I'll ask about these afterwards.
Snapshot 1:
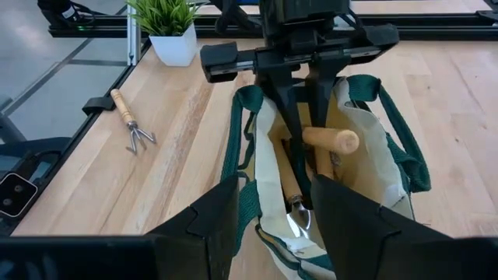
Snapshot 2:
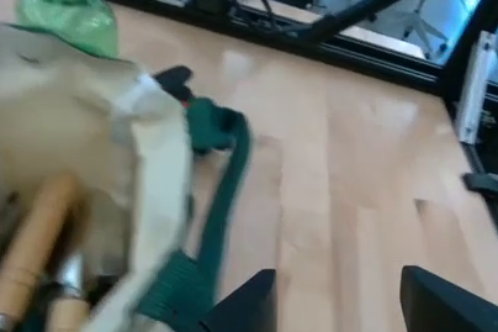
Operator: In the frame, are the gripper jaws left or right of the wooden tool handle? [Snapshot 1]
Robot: Left.
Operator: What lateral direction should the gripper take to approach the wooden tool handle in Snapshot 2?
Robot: Left.
